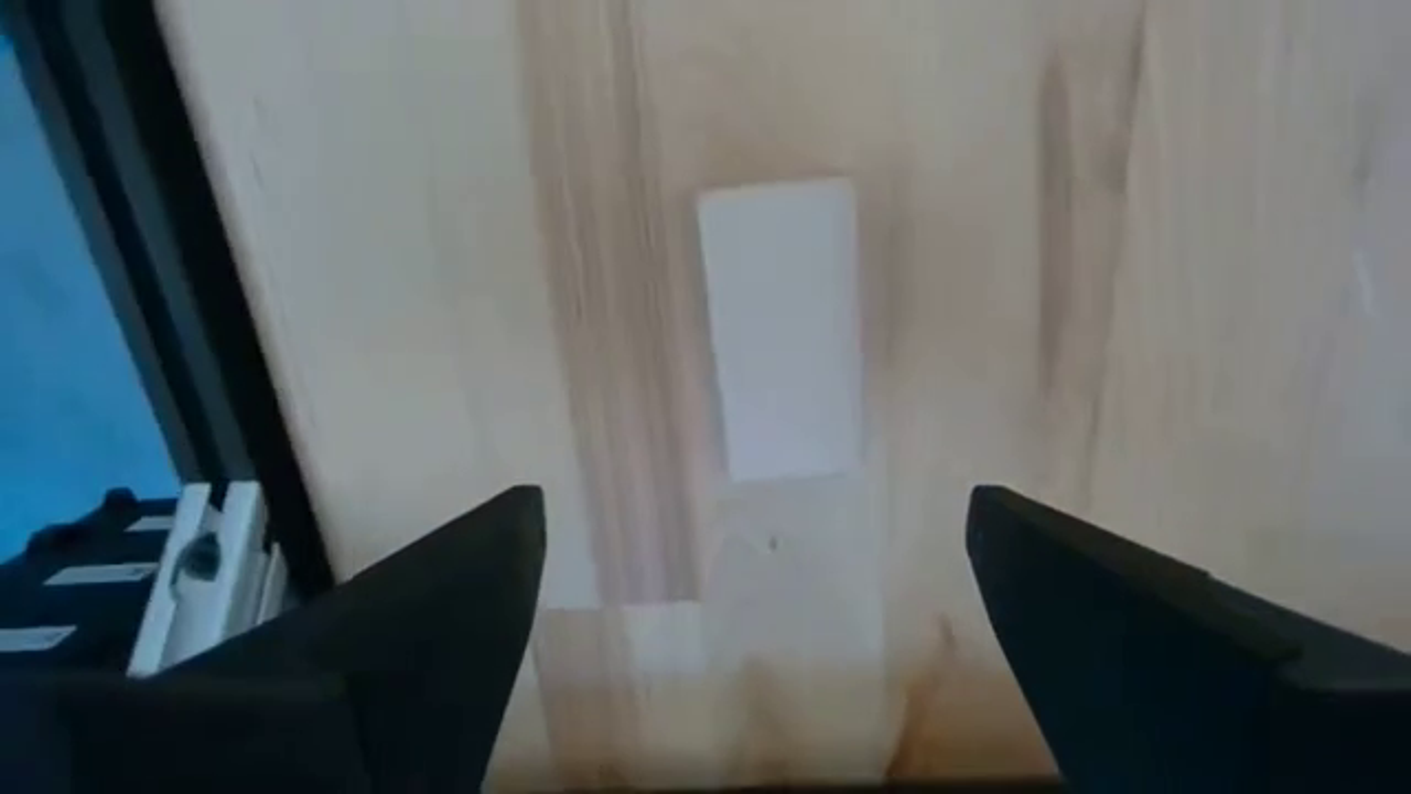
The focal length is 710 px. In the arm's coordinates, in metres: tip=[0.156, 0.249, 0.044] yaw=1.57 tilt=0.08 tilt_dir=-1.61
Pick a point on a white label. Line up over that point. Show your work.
White label: at (777, 327)
Where the gripper would land: (768, 396)
Error right in the picture ≈ 0.002 m
Error up in the picture ≈ 0.015 m
Picture right, in the arm's axes = (cos(yaw), sin(yaw)) = (cos(1.57), sin(1.57)) = (0.001, 1.000)
Picture up, in the arm's axes = (-sin(yaw), cos(yaw)) = (-1.000, 0.001)
Move = error right * picture right + error up * picture up = 0.002 * (0.001, 1.000) + 0.015 * (-1.000, 0.001) = (-0.015, 0.002) m
Target = tip + move = (0.156, 0.249) + (-0.015, 0.002) = (0.141, 0.251) m
Distance to move = sqrt((-0.015)^2 + 0.002^2) = 0.015 m
Already lined up (within 0.02 m)? 0.015 < 0.02, so yes
